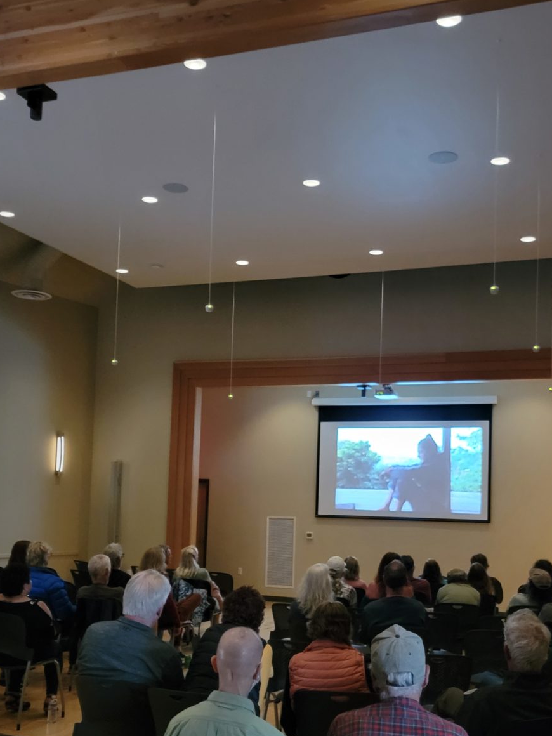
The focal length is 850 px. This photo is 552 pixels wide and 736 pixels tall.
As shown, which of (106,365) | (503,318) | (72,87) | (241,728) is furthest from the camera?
(106,365)

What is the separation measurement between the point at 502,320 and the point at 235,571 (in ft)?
21.5

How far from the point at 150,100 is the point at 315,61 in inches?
51.7

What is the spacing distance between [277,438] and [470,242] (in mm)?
6334

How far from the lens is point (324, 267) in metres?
10.4

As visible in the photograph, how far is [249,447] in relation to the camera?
48.8ft

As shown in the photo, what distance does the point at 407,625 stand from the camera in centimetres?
566

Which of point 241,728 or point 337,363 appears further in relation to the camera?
point 337,363

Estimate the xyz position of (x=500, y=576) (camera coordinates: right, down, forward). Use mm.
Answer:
(3512, 3260, 12863)

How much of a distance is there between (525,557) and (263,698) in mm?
8028

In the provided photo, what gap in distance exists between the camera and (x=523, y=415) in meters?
13.1

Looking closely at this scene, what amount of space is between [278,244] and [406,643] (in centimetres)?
718

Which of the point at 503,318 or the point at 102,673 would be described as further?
the point at 503,318

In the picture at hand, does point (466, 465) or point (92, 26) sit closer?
point (92, 26)

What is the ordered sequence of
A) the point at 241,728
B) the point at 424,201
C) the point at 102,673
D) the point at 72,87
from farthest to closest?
the point at 424,201, the point at 72,87, the point at 102,673, the point at 241,728

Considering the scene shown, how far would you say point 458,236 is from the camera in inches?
359

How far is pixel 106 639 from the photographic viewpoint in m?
4.01

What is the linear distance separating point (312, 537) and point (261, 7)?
434 inches

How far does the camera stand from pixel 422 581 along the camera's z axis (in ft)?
26.4

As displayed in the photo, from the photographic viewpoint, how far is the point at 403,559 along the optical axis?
9902 mm

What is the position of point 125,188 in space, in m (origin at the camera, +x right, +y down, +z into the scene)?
(-1.36, -1.62, 8.00)

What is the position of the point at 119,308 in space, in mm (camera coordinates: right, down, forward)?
(-2362, -884, 13129)

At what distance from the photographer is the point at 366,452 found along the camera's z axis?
13958 millimetres
